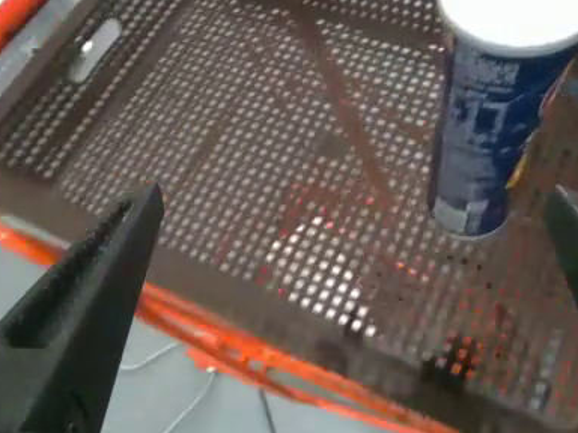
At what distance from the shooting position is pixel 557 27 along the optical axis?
210 mm

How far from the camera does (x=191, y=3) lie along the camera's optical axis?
527 millimetres

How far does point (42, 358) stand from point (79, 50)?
439mm

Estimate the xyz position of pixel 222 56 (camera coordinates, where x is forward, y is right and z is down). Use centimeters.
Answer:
(50.9, -6.7, -16.1)

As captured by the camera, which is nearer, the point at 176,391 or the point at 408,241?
the point at 408,241

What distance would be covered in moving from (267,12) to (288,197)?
0.700ft

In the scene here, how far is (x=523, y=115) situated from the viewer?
10.12 inches

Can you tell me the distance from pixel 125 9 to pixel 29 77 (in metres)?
0.111

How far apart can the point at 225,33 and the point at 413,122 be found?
21.8 cm

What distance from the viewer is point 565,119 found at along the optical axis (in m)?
0.413

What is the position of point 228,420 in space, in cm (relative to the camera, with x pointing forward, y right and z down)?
(109.7, -13.3, 44.8)

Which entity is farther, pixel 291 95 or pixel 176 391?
pixel 176 391

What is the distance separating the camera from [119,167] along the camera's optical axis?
470 millimetres

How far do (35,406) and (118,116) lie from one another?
1.496 feet

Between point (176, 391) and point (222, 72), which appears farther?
point (176, 391)

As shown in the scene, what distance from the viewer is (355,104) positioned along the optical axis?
0.461 meters

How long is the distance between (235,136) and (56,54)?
16.7 centimetres

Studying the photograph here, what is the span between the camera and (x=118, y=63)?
1.600 ft

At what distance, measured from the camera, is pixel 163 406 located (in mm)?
1146

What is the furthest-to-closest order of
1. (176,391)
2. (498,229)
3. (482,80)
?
1. (176,391)
2. (498,229)
3. (482,80)

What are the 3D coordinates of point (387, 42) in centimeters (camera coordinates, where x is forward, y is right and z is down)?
(48.2, 9.6, -16.9)

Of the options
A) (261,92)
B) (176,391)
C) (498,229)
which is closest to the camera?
(498,229)

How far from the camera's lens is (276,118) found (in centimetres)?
47.1
